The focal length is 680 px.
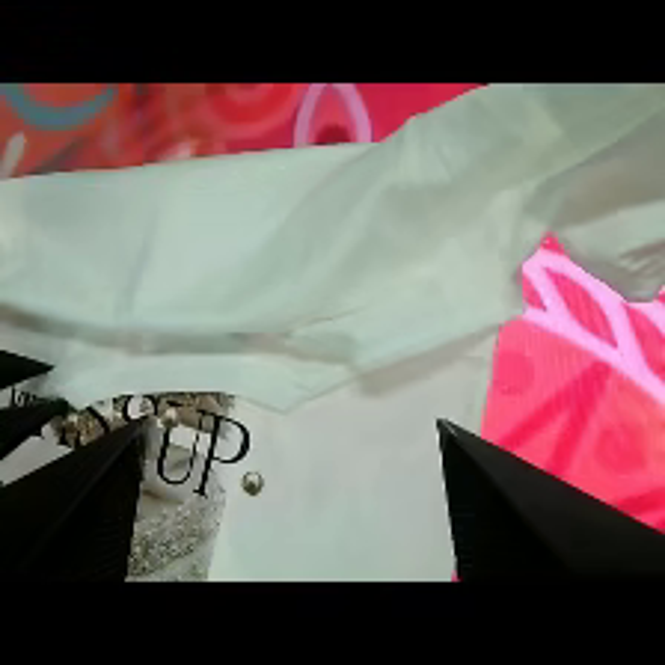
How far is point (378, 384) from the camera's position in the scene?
398 millimetres

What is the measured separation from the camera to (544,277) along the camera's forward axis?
1.188 feet

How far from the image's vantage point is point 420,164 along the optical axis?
0.36 meters

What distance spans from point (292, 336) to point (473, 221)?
123mm

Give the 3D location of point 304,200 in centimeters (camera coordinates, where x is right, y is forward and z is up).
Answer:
(1.0, 41.8, 10.4)

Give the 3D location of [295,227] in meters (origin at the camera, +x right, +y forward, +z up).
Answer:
(0.004, 0.415, 0.087)

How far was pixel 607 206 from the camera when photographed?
1.127 ft

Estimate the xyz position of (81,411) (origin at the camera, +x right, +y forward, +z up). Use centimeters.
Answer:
(-14.7, 48.4, -3.0)

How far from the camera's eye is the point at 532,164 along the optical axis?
1.140 feet

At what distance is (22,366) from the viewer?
1.552ft

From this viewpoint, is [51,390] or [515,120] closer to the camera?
[515,120]

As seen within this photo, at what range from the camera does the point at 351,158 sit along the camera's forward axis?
407 mm

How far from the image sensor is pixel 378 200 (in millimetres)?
384

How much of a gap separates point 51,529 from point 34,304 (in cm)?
43.2

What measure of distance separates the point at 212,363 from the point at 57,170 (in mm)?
203

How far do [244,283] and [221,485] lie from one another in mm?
130

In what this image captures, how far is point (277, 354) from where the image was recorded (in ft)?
1.39

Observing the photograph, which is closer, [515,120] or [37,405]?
[515,120]

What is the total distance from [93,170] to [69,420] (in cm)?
17.6

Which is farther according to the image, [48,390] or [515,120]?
[48,390]
